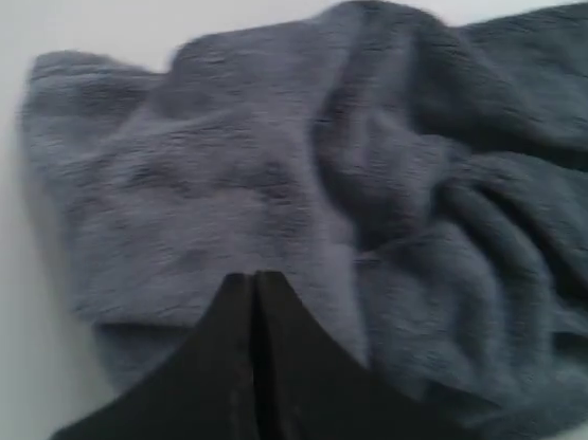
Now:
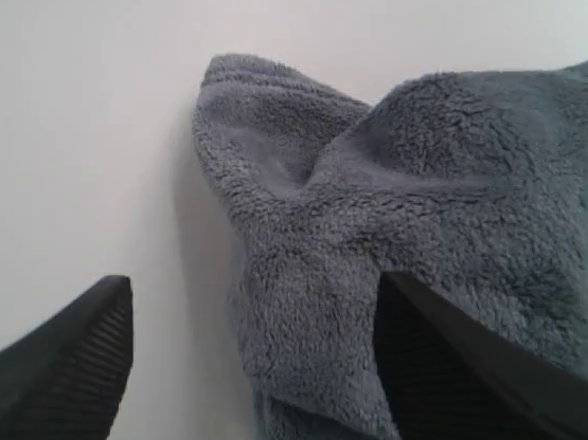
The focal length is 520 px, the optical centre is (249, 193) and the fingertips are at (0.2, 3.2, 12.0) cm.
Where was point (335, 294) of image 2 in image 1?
[126, 224]
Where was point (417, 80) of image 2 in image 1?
[183, 44]
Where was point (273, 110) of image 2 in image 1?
[91, 95]
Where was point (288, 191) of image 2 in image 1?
[88, 154]
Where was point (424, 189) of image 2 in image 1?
[186, 127]
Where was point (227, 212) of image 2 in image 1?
[41, 184]
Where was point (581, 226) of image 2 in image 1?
[293, 128]
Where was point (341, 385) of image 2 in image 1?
[139, 293]
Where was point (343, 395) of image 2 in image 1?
[141, 300]
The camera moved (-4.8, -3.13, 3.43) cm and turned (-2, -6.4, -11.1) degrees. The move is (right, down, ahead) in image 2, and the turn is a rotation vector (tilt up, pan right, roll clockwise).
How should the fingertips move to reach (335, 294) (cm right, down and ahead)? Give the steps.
In image 1: (126, 224)
Lens distortion: small
With the camera's turn undone = (126, 224) rotated by (2, 6.4, 11.1) degrees = (184, 187)
Shift in x = 184 - 335 = -151 px
Pixels from centre = 184 - 249 = -65 px
Depth = (focal length * move right - pixels from centre * move ahead) / shift = (520 * (-4.8) - (-65) * 3.43) / (-151) = (-2496 - (-222.95)) / (-151) = -2273.05 / (-151) = 15.1 cm
Right of the camera = (x - centre x) * depth / focal length = (335 - 249) * 15.1 / 520 = 2.5 cm
Down from the camera = (y - centre y) * depth / focal length = (294 - 193) * 15.1 / 520 = 2.9 cm
Offset = (right, down, depth) - fingertips = (2.5, 2.9, 15.1) - (0.2, 3.2, 12.0) = (2.3, -0.3, 3.1) cm
Between the fingers? no
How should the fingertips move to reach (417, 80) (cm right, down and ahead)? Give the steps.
In image 1: (183, 44)
Lens distortion: small
With the camera's turn undone = (183, 44) rotated by (2, 6.4, 11.1) degrees = (272, 21)
Shift in x = 272 - 417 = -145 px
Pixels from centre = 272 - 249 = 23 px
Depth = (focal length * move right - pixels from centre * move ahead) / shift = (520 * (-4.8) - 23 * 3.43) / (-145) = (-2496 - 78.89) / (-145) = -2574.89 / (-145) = 17.8 cm
Right of the camera = (x - centre x) * depth / focal length = (417 - 249) * 17.8 / 520 = 5.8 cm
Down from the camera = (y - centre y) * depth / focal length = (80 - 193) * 17.8 / 520 = -3.9 cm
Offset = (right, down, depth) - fingertips = (5.8, -3.9, 17.8) - (0.2, 3.2, 12.0) = (5.6, -7.1, 5.8) cm
Between the fingers? no
